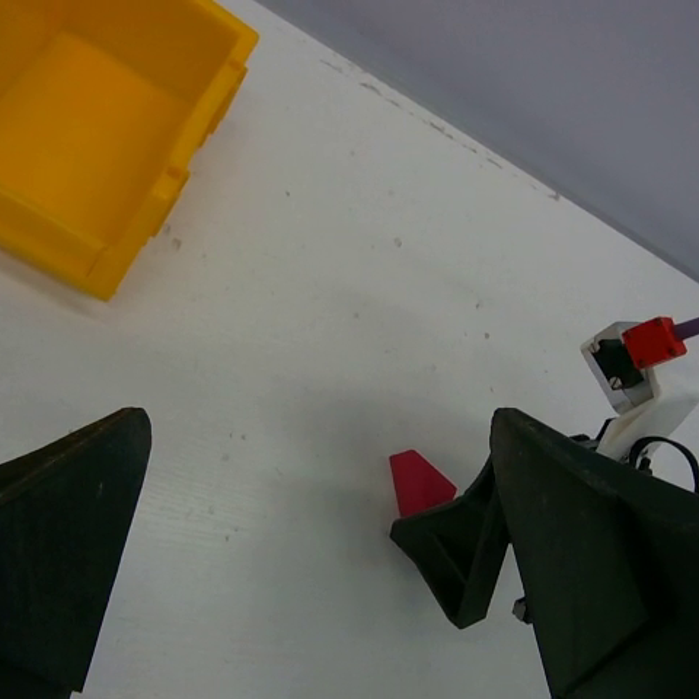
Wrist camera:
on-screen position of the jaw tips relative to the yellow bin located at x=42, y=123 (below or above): Below
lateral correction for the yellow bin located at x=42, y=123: Left
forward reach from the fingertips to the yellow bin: 24.6 cm
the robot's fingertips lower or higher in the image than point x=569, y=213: Lower
